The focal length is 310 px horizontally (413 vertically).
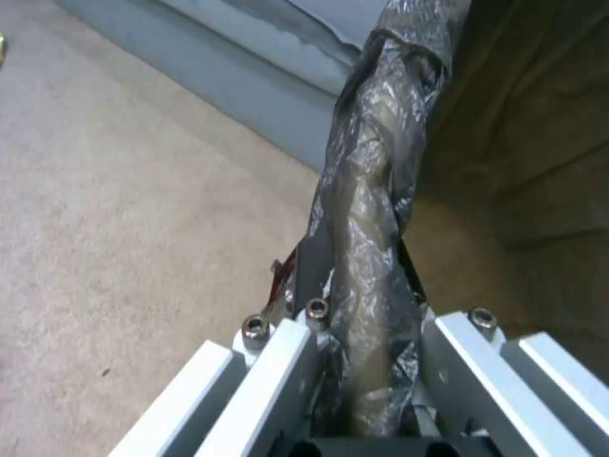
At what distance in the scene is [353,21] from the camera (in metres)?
0.59

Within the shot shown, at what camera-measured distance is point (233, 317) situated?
1.736 ft

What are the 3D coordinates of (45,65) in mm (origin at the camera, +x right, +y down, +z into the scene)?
(-774, -381, 914)

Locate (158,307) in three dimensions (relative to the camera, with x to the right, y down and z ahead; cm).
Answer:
(-24.4, 9.0, 51.6)

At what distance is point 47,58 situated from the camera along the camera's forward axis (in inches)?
37.05

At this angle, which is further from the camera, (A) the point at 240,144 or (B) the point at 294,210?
(A) the point at 240,144

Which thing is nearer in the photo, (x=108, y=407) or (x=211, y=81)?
(x=108, y=407)

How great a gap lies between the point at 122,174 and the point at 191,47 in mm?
340

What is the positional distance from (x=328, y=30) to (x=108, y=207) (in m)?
0.51

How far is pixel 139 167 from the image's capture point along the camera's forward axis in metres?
0.71

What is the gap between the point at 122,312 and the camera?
0.50 metres

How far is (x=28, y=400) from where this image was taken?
40.8cm

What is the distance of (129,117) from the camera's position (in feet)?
2.68

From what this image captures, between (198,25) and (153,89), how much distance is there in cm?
23.4

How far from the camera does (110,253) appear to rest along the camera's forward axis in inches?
22.11

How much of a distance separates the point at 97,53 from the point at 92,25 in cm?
16.8

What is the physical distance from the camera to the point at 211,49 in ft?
2.63

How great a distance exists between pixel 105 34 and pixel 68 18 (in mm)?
196

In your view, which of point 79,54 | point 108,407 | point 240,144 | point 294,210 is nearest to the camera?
point 108,407

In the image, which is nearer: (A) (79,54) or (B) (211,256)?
(B) (211,256)

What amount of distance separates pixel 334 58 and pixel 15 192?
2.167 ft

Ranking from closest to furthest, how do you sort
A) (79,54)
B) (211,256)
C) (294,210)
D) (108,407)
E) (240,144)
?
1. (108,407)
2. (211,256)
3. (294,210)
4. (240,144)
5. (79,54)

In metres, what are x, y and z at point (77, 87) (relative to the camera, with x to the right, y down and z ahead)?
(-0.644, -0.315, 0.869)
